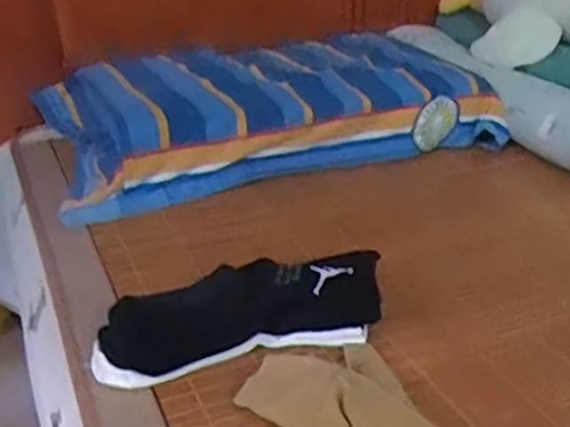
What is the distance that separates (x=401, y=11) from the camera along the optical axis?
1.407m

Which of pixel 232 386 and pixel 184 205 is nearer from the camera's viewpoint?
pixel 232 386

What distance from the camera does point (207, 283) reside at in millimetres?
659

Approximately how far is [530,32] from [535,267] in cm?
59.7

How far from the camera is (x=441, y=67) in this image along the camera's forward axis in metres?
1.091

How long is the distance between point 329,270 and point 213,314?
0.118 metres

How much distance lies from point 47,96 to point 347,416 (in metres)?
0.872

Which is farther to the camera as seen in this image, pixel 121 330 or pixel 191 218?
pixel 191 218

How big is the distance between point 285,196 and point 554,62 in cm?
57.3

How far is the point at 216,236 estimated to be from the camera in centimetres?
83.7

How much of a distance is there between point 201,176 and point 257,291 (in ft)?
1.006

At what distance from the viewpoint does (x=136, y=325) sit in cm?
60.8

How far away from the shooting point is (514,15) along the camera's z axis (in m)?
1.209

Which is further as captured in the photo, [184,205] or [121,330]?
[184,205]

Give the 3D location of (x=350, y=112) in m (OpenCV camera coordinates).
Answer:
(0.093, -0.143, 0.985)

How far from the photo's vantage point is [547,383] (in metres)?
0.589

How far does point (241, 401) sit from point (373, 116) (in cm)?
55.5

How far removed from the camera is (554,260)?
75.6cm

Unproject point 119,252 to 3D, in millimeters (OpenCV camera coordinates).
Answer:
(-190, 44, 798)

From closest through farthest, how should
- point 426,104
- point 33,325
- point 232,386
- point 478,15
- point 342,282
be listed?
1. point 232,386
2. point 342,282
3. point 33,325
4. point 426,104
5. point 478,15

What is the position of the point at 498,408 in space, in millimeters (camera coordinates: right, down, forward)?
(174, 159, 567)

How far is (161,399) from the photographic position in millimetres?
572

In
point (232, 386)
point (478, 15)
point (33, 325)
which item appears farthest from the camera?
point (478, 15)
